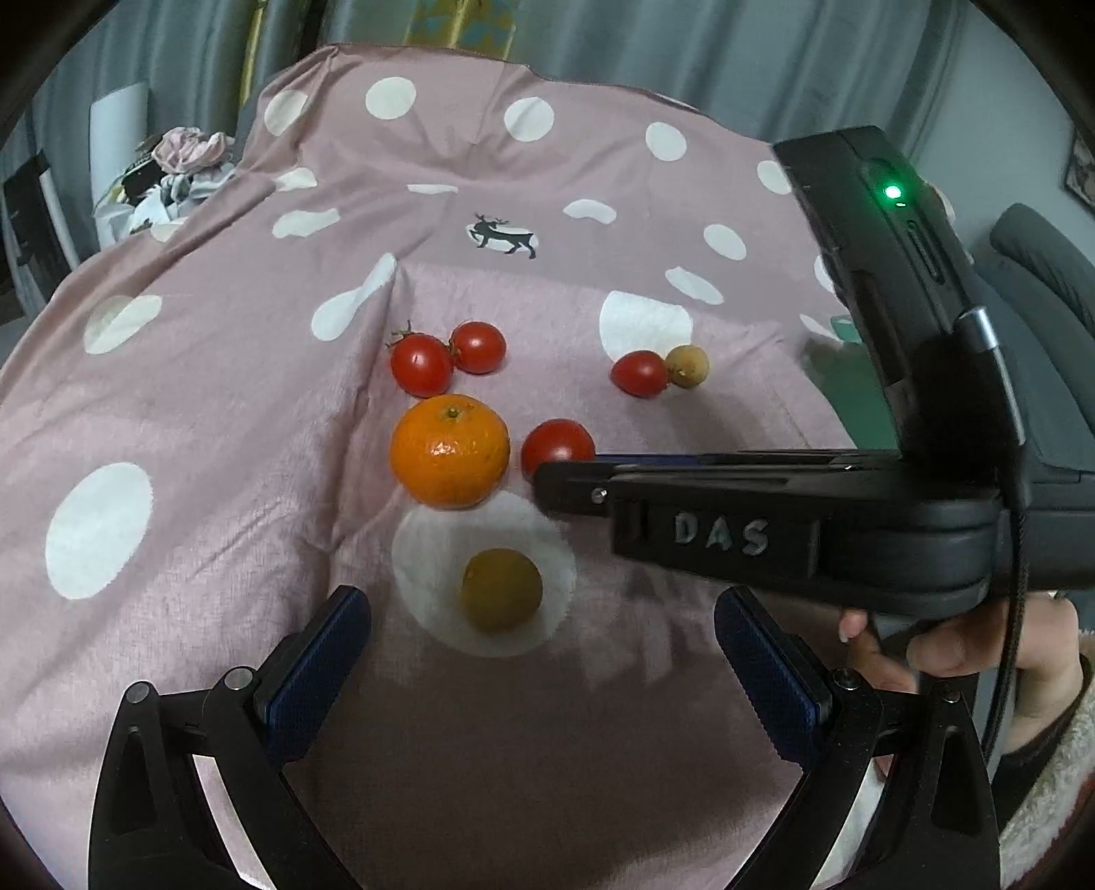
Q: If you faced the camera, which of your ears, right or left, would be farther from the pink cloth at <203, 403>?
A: left
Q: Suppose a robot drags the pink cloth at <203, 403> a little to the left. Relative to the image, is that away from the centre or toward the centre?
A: away from the centre
